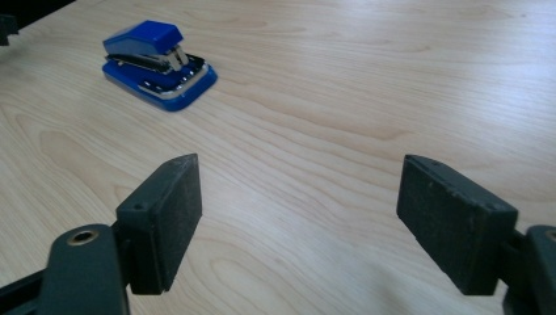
Tell me if the blue stapler is wider than 20 centimeters. (Y/N)
N
